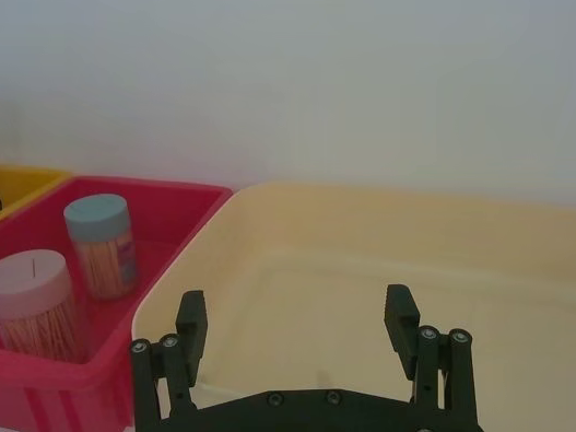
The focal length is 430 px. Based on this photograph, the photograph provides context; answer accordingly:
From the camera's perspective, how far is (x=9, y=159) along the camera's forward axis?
52.7cm

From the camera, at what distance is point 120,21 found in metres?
0.40

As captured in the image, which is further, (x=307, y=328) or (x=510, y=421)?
(x=307, y=328)

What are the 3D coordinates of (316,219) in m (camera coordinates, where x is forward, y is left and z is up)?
(0.399, -0.026, -0.003)

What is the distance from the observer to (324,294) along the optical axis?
1.201ft

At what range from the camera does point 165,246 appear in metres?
0.44

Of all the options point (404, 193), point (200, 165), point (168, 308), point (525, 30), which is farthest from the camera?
point (200, 165)

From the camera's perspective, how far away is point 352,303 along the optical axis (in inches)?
14.00

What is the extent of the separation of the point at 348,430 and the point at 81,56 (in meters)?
0.45

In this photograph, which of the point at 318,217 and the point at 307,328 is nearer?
the point at 307,328

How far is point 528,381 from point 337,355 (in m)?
0.12

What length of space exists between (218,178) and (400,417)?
0.37 metres

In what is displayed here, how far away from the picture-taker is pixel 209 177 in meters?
0.45

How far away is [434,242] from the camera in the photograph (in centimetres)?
39.1

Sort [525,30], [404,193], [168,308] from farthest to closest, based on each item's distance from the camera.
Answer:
1. [404,193]
2. [525,30]
3. [168,308]

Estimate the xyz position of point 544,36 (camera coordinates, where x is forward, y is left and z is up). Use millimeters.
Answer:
(305, -183, 128)

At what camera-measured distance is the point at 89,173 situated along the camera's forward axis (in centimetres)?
49.6

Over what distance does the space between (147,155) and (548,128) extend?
0.38 metres

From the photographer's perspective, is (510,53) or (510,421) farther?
(510,53)

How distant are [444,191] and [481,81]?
3.79 inches

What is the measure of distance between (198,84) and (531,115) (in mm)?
288

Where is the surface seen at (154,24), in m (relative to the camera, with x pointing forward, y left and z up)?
(0.392, 0.125, 0.179)

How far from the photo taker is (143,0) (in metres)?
0.39
